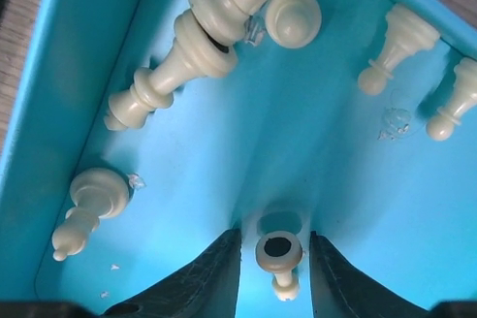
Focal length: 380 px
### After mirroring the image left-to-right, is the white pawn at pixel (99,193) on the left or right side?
Right.

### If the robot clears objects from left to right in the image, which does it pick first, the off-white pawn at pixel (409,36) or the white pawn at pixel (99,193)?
The white pawn.

